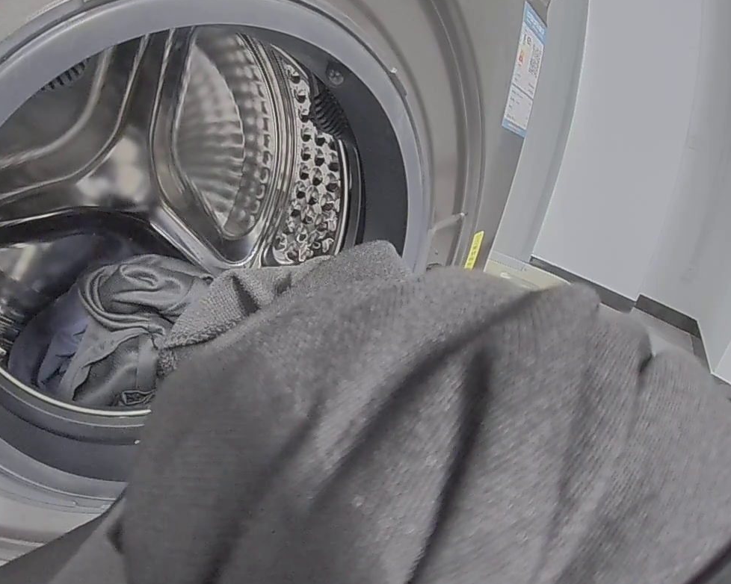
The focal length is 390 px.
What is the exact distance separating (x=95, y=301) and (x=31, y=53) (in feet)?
0.907

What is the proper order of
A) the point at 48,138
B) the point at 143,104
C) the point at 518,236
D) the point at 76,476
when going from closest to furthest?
the point at 76,476 < the point at 48,138 < the point at 143,104 < the point at 518,236

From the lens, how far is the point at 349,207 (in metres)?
0.333

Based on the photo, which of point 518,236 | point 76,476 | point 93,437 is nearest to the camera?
point 76,476

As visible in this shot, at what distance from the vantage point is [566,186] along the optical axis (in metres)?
2.279

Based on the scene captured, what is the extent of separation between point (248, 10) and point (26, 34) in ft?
0.298

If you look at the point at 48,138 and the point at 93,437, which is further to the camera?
the point at 48,138

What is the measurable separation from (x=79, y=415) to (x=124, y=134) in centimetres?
29.4

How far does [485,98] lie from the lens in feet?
0.950

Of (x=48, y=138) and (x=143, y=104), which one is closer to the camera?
(x=48, y=138)

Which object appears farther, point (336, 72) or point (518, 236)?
point (518, 236)

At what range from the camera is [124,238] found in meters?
0.399

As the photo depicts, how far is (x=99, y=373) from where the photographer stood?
0.985ft

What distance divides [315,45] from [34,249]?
39.6cm

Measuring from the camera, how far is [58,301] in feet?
1.199

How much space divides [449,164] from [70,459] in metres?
0.343

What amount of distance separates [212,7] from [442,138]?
7.73 inches

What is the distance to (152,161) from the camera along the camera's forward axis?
0.376m

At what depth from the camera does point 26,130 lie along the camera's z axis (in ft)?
0.872

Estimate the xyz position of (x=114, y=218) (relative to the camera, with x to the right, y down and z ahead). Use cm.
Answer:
(-28.6, -7.8, 37.8)

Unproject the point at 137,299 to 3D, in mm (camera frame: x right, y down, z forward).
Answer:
(-194, 13, 298)

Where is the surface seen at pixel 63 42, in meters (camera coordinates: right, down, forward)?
(-0.098, -0.083, 0.086)

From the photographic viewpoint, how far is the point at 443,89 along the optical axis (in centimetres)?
25.3
